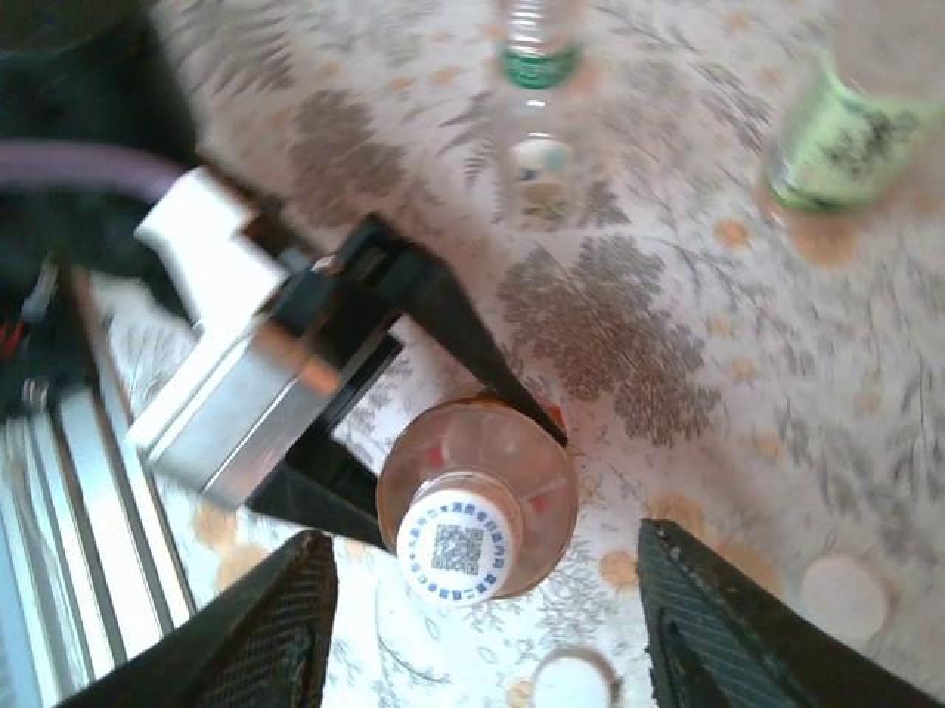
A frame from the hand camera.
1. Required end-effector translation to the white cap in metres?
Right: 0.045 m, then down: 0.203 m, then forward: 0.111 m.
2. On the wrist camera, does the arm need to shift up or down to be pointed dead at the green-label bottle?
Up.
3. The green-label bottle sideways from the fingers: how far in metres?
Right: 0.176 m.
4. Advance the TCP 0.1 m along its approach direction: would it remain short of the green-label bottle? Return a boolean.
True
